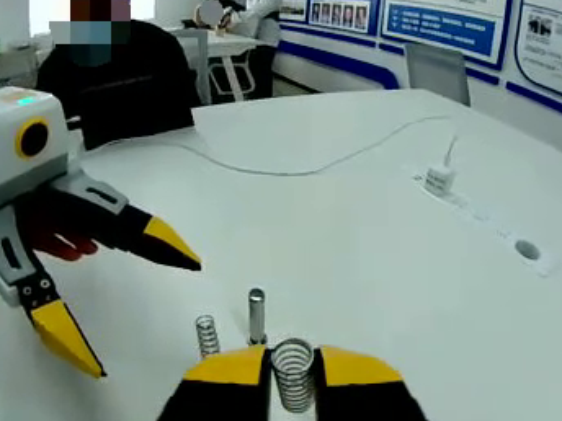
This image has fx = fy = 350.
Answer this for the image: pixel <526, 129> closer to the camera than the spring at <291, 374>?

No

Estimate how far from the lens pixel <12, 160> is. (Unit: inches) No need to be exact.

6 inches

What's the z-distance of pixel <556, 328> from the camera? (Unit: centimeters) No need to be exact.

26 centimeters

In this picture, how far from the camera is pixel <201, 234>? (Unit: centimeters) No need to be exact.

38 centimeters

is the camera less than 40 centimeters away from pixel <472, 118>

No

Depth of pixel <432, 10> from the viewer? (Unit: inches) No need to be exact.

82 inches

